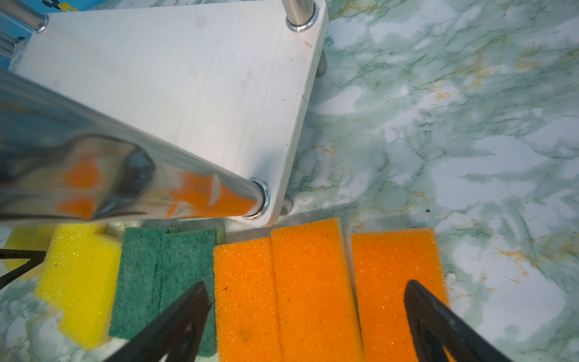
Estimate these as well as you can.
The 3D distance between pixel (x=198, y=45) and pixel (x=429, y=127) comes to 25.1 centimeters.
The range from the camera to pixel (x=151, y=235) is 24.6 centimeters.
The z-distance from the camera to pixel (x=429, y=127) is 19.9 centimeters.
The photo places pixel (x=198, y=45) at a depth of 21.6 centimeters.
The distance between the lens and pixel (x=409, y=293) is 8.9 centimeters.
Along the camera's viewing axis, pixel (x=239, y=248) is 20.8 centimeters out.
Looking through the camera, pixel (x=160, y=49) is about 23.3 centimeters away.
